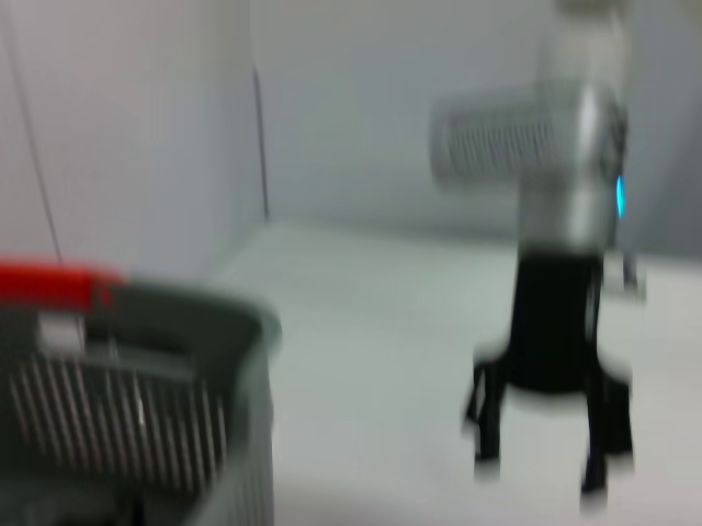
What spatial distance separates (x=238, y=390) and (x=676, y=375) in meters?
0.493

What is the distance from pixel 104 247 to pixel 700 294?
0.657m

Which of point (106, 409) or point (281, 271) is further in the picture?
point (281, 271)

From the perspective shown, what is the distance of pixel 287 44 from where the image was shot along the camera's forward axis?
0.826 meters

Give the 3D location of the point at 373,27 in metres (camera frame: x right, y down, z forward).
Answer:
(0.035, -0.286, 0.797)

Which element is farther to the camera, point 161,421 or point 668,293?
point 668,293

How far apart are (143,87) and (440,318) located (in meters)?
0.386

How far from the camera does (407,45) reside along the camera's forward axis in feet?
2.615

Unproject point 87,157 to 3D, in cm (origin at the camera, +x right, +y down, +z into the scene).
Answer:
(-21.3, -9.2, 55.9)

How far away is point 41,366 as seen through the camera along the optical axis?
1.451 feet

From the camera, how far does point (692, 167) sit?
0.829 m

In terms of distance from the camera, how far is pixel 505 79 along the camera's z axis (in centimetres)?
79.1

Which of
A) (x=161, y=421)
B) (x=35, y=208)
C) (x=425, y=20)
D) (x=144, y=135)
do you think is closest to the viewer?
(x=161, y=421)

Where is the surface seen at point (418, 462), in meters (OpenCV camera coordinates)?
(0.060, 0.157, 0.539)

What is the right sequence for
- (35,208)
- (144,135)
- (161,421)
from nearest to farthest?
1. (161,421)
2. (35,208)
3. (144,135)

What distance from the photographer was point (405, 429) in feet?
1.887

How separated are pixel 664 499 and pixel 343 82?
0.573 m

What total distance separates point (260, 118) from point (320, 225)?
0.165 meters

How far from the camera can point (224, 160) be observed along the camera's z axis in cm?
77.8

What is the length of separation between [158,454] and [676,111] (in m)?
0.700

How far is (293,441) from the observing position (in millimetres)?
563

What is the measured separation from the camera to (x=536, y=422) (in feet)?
1.912
